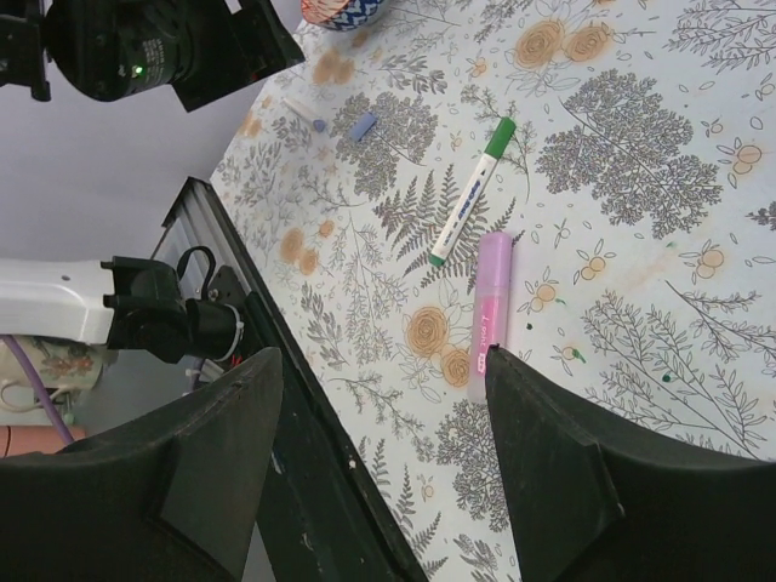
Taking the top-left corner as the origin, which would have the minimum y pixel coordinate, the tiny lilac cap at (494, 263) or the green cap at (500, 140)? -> the green cap
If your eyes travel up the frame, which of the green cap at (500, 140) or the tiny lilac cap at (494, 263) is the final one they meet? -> the green cap
